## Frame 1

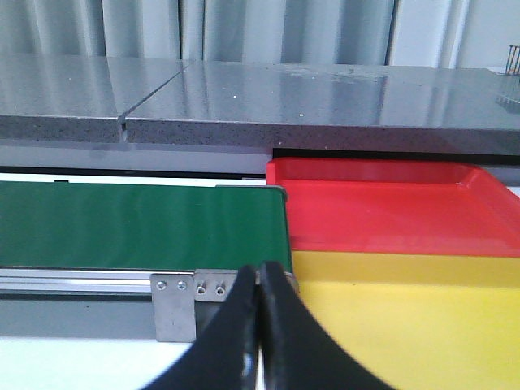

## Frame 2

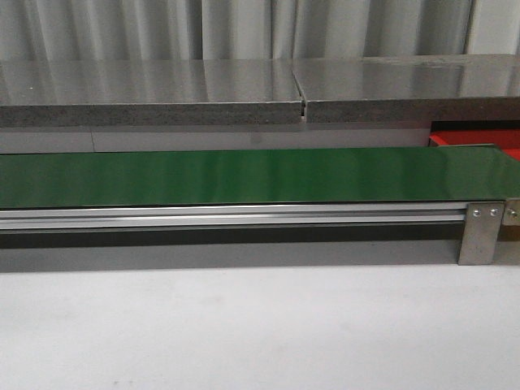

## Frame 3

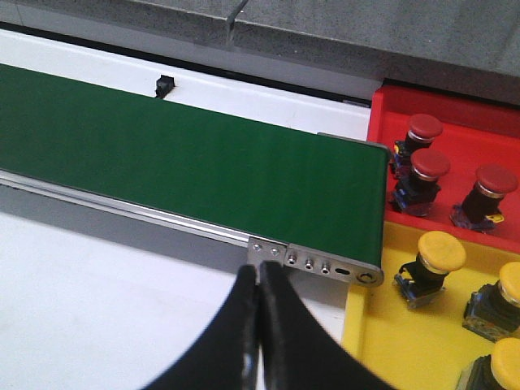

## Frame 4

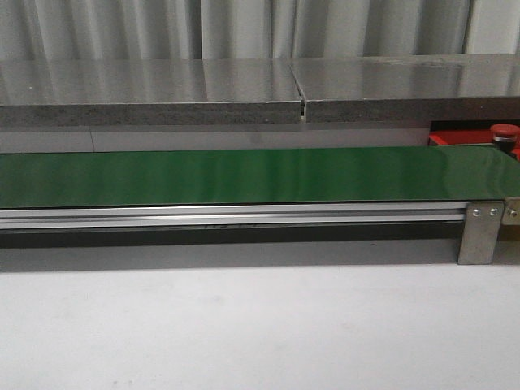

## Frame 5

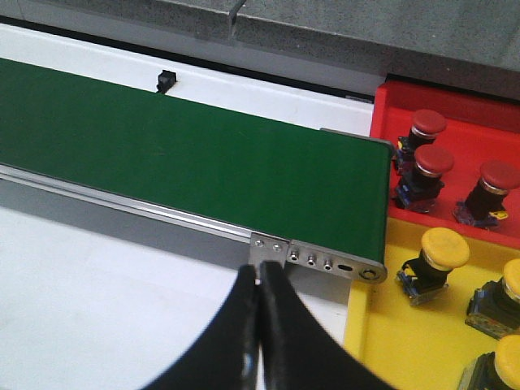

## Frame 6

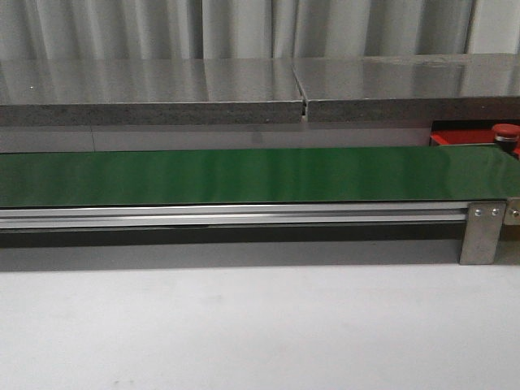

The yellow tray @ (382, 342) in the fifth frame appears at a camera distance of 34.6 cm.
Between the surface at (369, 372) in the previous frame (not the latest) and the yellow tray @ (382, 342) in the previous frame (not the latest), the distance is 31.2 cm.
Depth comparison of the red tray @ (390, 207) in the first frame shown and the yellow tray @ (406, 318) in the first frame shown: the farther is the red tray.
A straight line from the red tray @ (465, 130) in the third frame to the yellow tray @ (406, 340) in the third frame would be 33.5 cm long.
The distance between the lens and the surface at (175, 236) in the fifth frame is 40.9 cm.
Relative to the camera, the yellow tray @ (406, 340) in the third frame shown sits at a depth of 35.0 cm.
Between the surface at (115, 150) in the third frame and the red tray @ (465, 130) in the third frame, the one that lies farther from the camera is the red tray @ (465, 130) in the third frame.
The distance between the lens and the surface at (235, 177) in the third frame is 37.9 cm.
